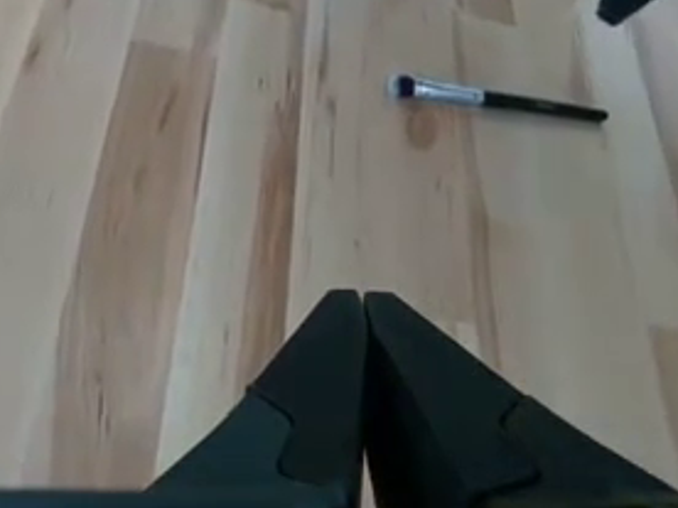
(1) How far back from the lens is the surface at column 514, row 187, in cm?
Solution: 41.7
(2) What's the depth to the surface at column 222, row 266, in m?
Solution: 0.334
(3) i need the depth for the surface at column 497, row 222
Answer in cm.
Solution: 40.1
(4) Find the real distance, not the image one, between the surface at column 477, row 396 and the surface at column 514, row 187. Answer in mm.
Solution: 352
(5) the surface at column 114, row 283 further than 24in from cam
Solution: No
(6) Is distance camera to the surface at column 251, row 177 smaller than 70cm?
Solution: Yes
